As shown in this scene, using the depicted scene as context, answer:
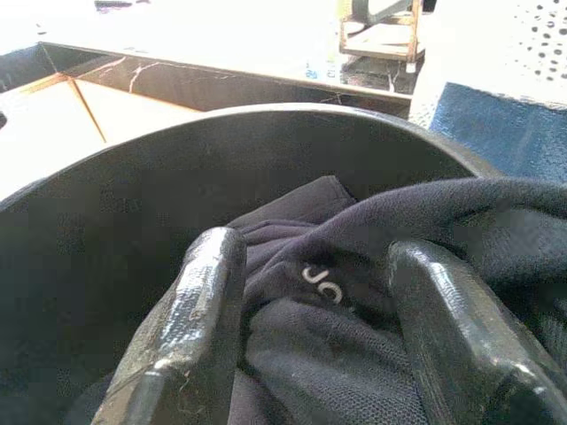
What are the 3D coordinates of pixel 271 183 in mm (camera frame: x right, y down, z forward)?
(-12, -23, 294)

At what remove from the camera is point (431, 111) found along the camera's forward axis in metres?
0.345

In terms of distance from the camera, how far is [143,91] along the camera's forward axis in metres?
0.813

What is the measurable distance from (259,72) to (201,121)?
1.074 ft

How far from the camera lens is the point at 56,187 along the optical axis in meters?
0.225

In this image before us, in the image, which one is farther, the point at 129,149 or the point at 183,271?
the point at 129,149

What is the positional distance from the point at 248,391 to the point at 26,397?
164 mm

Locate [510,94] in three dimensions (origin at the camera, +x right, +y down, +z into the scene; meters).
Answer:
(0.156, -0.082, 0.250)

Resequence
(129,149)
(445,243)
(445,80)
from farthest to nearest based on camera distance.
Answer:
(445,80) → (129,149) → (445,243)

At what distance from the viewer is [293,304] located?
12.9 cm

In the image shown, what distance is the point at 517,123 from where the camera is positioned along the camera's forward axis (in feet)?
0.848

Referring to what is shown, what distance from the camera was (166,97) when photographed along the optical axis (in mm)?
764

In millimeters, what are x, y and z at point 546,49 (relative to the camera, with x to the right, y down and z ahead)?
(158, -99, 219)

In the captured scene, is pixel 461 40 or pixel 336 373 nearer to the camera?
pixel 336 373

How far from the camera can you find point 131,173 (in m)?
0.257

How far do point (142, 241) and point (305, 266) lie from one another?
189 mm

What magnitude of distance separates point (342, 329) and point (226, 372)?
0.053 meters

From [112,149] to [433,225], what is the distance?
22.0 cm

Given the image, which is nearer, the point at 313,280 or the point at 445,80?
the point at 313,280

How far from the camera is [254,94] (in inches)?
22.67

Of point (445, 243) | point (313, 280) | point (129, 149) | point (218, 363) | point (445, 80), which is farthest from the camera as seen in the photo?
point (445, 80)

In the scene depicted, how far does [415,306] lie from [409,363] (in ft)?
0.050

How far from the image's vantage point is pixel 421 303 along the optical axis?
0.268 feet
